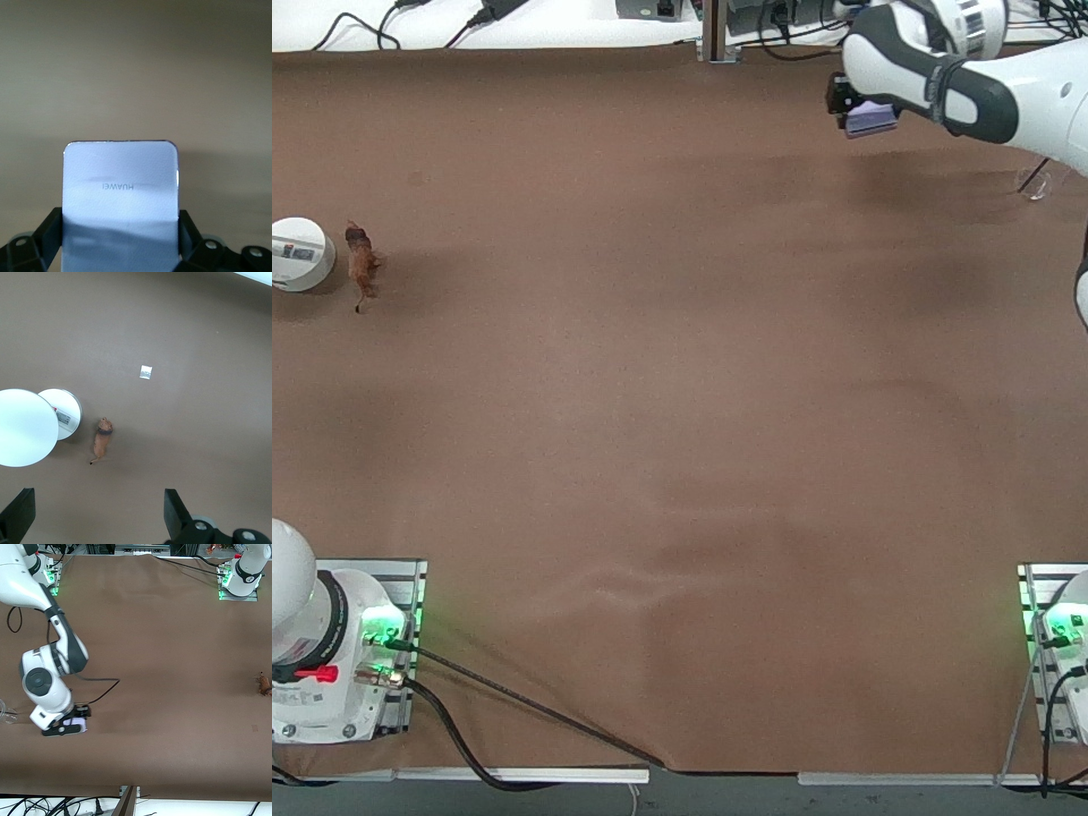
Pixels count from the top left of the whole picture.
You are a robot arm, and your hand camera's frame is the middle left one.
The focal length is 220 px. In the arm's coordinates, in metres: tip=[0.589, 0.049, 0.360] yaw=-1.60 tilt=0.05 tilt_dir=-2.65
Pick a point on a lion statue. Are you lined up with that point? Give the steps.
Lion statue: pixel (103, 441)
Spot straight below the gripper: (105, 416)
Offset right in the picture ≈ -0.007 m
Offset up in the picture ≈ -0.059 m
Picture right, in the arm's axes = (cos(yaw), sin(yaw)) = (cos(-1.60), sin(-1.60)) = (-0.029, -1.000)
Picture up, in the arm's axes = (-sin(yaw), cos(yaw)) = (1.000, -0.029)
Move = offset right × picture right + offset up × picture up = -0.007 × (-0.029, -1.000) + (-0.059) × (1.000, -0.029) = (-0.059, 0.009) m
New position = tip + move = (0.589, 0.049) + (-0.059, 0.009) = (0.530, 0.058) m
Distance to move = √((-0.059)² + 0.009²) = 0.060 m
Lined up (within 0.02 m)? 0.060 ≥ 0.02, so no
